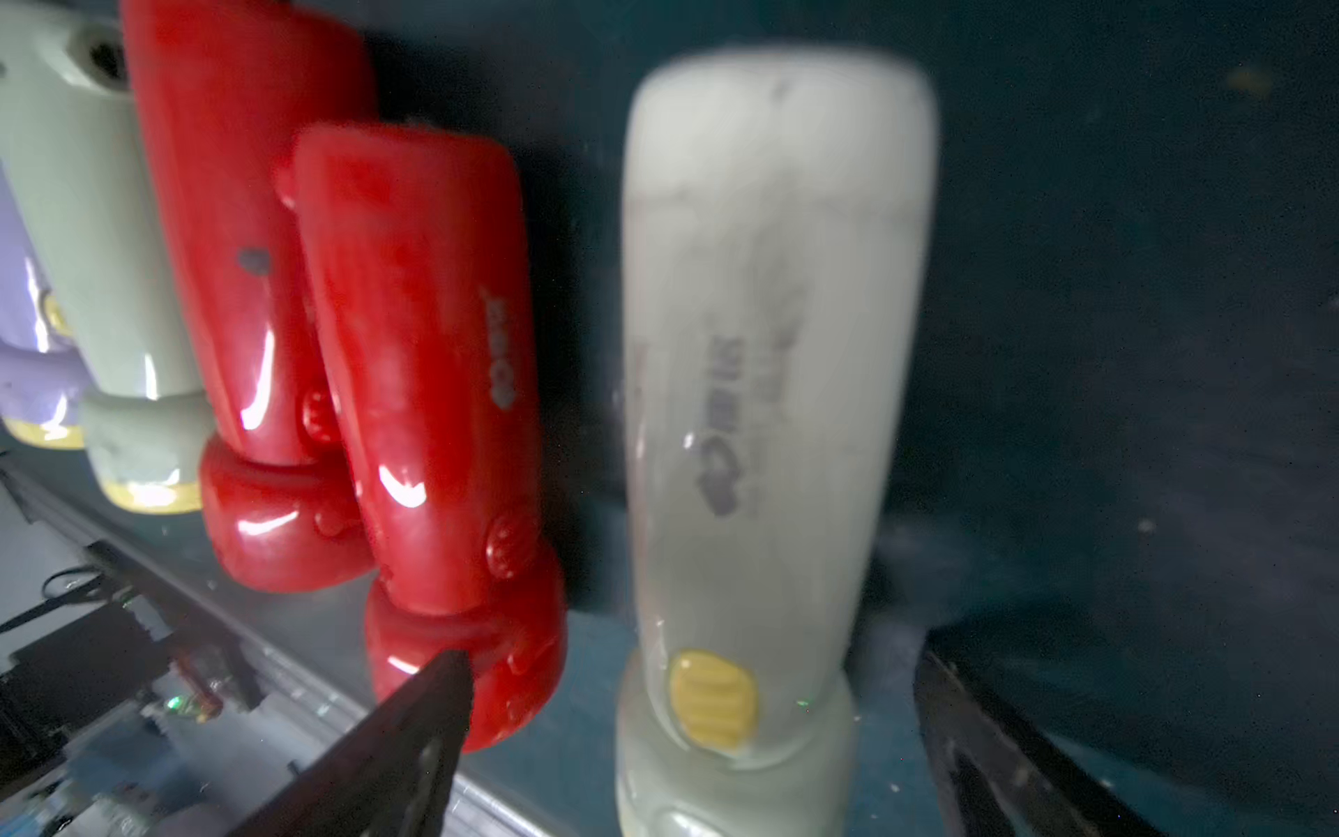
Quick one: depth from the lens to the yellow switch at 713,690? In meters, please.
about 0.077 m
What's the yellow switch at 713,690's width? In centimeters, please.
about 1.5 cm
